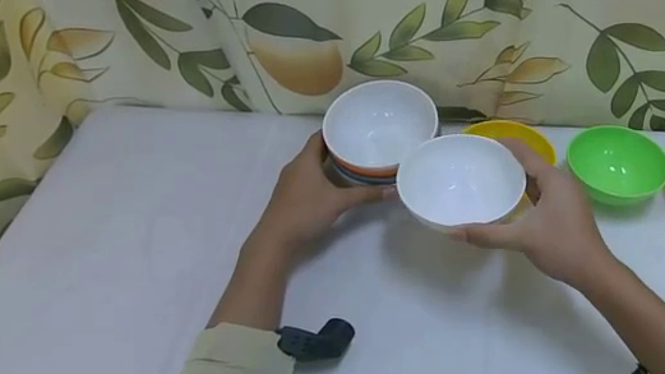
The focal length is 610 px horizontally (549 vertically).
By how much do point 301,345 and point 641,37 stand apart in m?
0.464

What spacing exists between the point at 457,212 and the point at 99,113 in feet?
1.573

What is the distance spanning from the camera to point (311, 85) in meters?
0.704

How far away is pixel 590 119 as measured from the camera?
68.7 cm

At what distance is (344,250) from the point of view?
64.2 centimetres

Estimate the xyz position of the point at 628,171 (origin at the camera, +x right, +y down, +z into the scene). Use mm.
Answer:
(323, -15, 627)

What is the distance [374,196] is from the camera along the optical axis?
1.997ft

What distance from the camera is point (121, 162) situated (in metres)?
0.741

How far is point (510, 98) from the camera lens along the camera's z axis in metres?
0.679

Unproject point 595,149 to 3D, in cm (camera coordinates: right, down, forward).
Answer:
(28.5, -4.2, 62.9)

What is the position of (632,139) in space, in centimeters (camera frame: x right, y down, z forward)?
(33.3, -5.6, 63.4)

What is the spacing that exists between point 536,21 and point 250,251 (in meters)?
0.357

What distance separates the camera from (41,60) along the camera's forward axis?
0.739m

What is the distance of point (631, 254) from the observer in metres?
0.589

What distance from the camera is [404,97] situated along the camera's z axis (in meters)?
0.630
